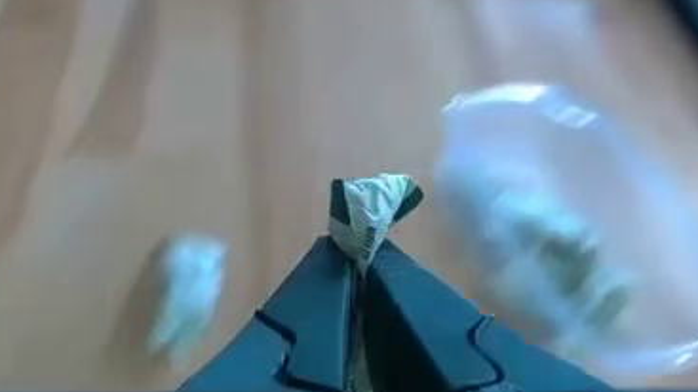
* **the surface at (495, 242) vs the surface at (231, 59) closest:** surface at (495, 242)
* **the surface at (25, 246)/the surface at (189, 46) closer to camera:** surface at (25, 246)
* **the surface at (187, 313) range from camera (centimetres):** 23.9
